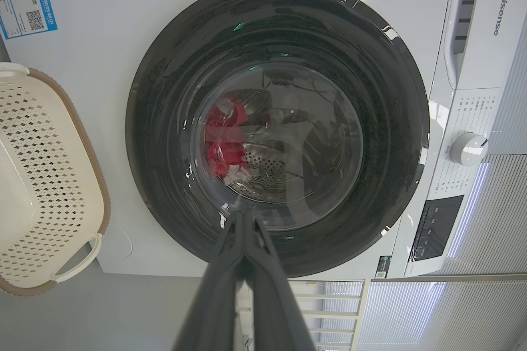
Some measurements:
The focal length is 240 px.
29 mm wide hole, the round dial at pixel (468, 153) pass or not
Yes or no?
no
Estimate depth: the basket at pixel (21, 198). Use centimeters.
Depth: 40.9 cm.
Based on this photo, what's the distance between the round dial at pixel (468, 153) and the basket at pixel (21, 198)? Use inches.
Around 28.8 in, point to point.
